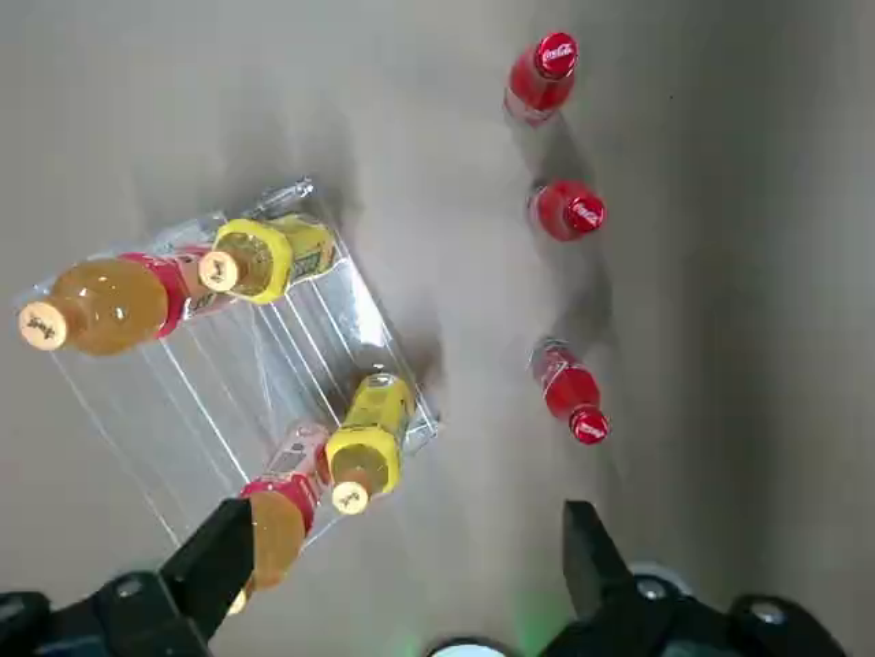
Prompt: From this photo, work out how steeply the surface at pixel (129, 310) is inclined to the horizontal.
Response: Approximately 68°.

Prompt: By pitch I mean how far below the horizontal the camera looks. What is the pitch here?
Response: Approximately 76°.

